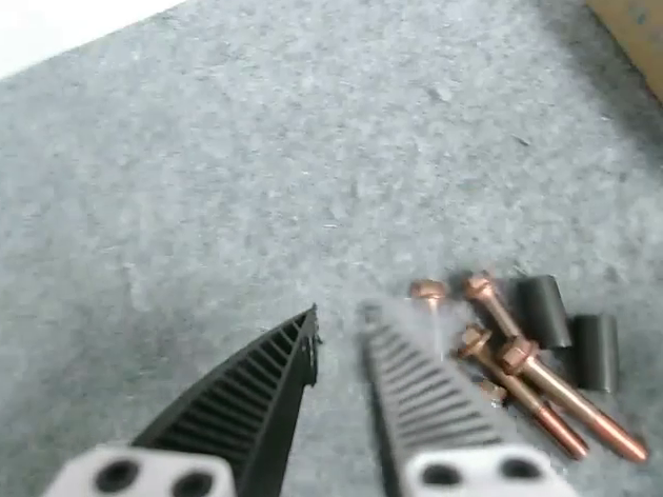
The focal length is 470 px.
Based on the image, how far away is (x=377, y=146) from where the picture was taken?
0.909 ft

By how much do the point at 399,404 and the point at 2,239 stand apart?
1.029 ft

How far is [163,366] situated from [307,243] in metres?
0.103

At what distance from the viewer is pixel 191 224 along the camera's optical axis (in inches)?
11.16

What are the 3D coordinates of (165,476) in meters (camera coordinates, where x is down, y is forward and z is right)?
(0.034, 0.072, -0.025)

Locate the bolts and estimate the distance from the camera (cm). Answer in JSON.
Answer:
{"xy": [516, 363], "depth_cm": 20.5}

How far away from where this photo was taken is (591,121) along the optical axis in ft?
0.845

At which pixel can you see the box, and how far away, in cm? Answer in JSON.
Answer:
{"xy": [637, 32], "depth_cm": 24.8}

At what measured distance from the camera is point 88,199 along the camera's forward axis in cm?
30.4

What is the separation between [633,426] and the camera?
20.9 cm

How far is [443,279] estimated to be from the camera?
245 mm

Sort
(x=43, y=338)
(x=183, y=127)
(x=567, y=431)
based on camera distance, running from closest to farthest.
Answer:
(x=567, y=431), (x=43, y=338), (x=183, y=127)

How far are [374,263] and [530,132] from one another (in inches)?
4.45

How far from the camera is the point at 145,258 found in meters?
0.282

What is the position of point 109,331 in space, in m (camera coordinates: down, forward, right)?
(0.047, 0.271, -0.126)

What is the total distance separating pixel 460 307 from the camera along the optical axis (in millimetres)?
239

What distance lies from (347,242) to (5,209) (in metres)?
0.231

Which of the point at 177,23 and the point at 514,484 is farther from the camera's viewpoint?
the point at 177,23

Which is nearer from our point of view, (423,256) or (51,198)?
(423,256)
